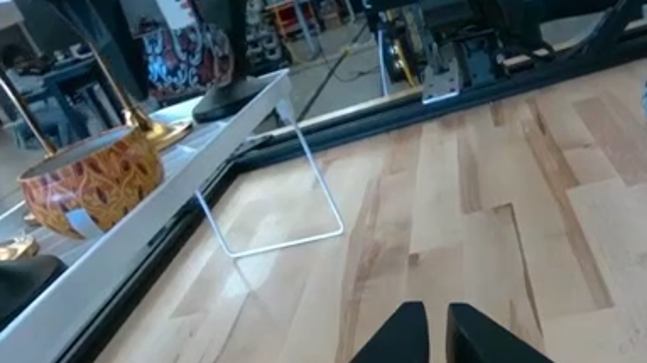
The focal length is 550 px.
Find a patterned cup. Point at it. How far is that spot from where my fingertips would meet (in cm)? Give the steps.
Where the fingertips would meet: at (436, 324), depth: about 11.0 cm
Patterned cup: at (86, 184), depth: about 24.2 cm
Forward = object depth - fingertip depth = 24.2 - 11.0 = 13.2 cm
Right of the fingertips: about -14.3 cm
Down from the fingertips: about -3.9 cm
Straight-line distance = sqrt(forward^2 + right^2 + down^2) = sqrt(13.2^2 + (-14.3)^2 + (-3.9)^2) = 19.8 cm
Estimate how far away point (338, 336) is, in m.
0.40
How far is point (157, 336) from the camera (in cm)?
48.0
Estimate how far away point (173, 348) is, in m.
0.46
